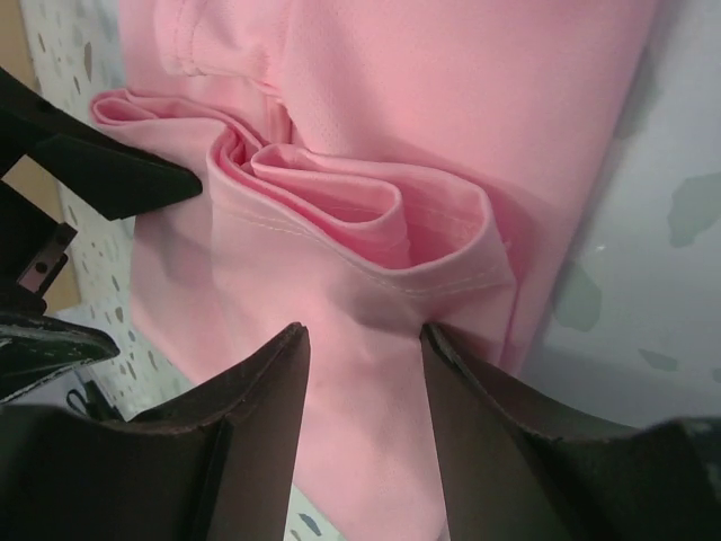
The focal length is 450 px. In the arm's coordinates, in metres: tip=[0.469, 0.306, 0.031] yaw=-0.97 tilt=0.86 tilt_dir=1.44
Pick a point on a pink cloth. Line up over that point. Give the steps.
Pink cloth: at (452, 121)
Spot straight below the gripper: (374, 326)
Gap right in the picture ≈ 0.025 m
Gap up in the picture ≈ 0.067 m
Picture right, in the arm's axes = (cos(yaw), sin(yaw)) = (cos(-0.97), sin(-0.97)) = (0.565, -0.825)
Picture up, in the arm's axes = (-sin(yaw), cos(yaw)) = (0.825, 0.565)
Move = gap right * picture right + gap up * picture up = 0.025 * (0.565, -0.825) + 0.067 * (0.825, 0.565) = (0.069, 0.017) m
Goal = tip + move = (0.469, 0.306) + (0.069, 0.017) = (0.538, 0.323) m
Distance to move = sqrt(0.069^2 + 0.017^2) = 0.071 m
Already lined up (within 0.02 m)? 0.071 >= 0.02, so no
